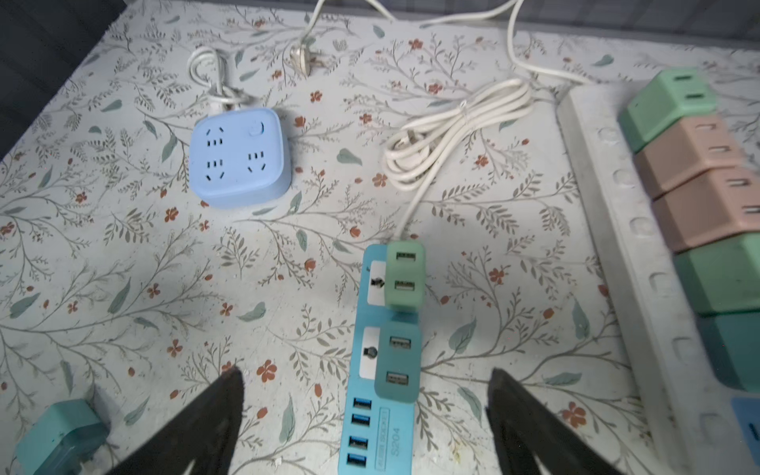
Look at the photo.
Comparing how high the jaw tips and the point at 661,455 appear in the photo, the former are higher.
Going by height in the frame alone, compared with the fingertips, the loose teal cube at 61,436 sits lower.
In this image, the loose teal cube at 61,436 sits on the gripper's left.
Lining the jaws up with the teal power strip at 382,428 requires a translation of 13 millimeters right and 108 millimeters down.
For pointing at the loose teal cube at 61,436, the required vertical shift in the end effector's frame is down.
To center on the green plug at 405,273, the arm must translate right.
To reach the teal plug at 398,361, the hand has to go right.
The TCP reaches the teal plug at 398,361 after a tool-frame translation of 20 millimeters right, 46 millimeters down and 45 millimeters forward.
